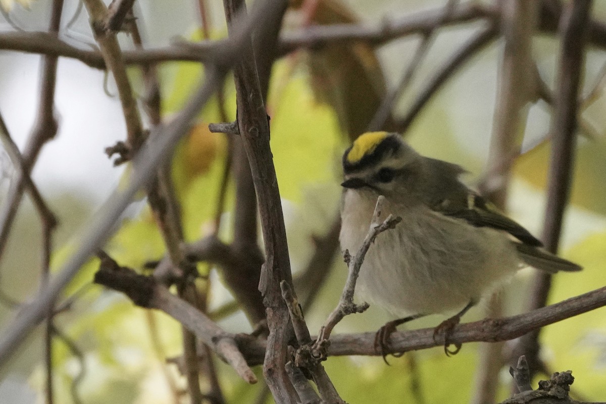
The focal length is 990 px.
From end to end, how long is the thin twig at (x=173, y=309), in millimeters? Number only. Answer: 58
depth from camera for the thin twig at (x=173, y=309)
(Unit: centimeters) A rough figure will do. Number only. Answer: 30
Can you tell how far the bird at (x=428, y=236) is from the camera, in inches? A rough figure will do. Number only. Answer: 14
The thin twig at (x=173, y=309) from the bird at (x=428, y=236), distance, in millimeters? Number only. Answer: 106
